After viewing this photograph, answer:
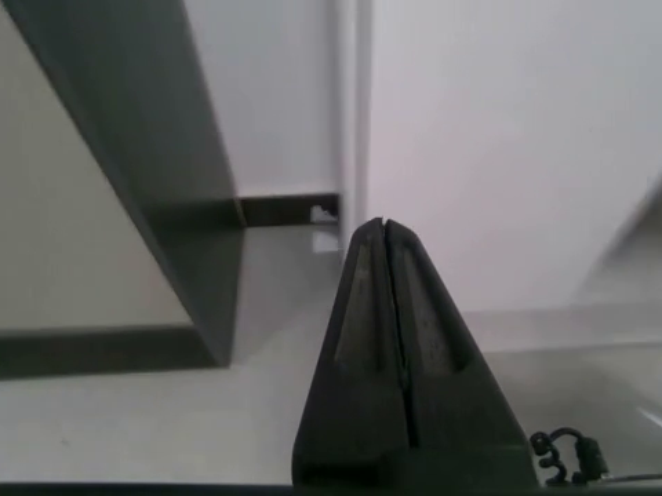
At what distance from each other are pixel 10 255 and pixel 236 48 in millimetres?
268

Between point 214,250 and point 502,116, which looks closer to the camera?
point 502,116

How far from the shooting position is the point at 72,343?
20.59 inches

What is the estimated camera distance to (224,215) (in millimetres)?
533

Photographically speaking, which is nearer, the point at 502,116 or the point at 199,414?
the point at 502,116

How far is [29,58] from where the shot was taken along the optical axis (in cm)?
23.1

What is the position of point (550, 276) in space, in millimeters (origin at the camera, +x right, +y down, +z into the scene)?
(192, 25, 387)

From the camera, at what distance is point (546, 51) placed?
9.05 inches

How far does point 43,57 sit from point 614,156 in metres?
0.332

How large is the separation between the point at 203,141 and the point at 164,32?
0.376ft

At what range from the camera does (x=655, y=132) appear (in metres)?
0.270

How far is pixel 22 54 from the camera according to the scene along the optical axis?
0.230 metres

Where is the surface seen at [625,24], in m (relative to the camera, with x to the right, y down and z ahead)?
(0.147, -0.112, 0.220)

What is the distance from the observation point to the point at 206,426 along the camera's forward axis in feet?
1.628

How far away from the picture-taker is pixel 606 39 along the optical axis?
0.738 ft

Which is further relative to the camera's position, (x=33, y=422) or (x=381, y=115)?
(x=33, y=422)

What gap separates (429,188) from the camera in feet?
1.004

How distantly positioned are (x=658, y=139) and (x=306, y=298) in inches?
16.06

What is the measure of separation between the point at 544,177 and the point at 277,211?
0.378 metres

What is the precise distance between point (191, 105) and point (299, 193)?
194mm

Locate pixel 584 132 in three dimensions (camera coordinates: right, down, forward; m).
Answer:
(0.154, -0.070, 0.270)
